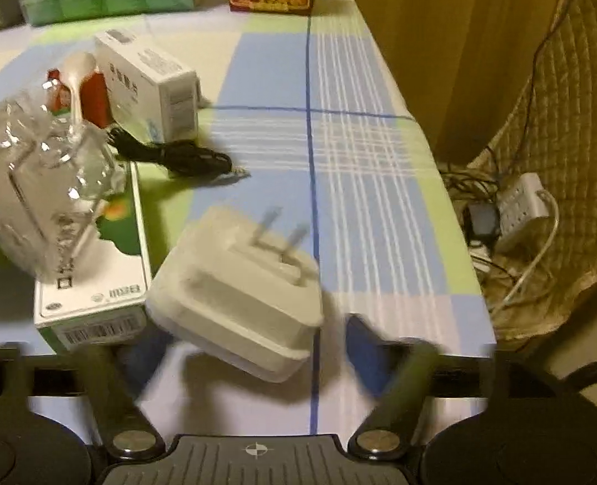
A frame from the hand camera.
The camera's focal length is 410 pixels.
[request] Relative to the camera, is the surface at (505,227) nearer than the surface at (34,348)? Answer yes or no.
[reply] No.
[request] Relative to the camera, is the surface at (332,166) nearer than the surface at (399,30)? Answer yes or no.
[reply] Yes.
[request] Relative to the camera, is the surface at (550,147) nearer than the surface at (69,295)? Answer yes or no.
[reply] No.
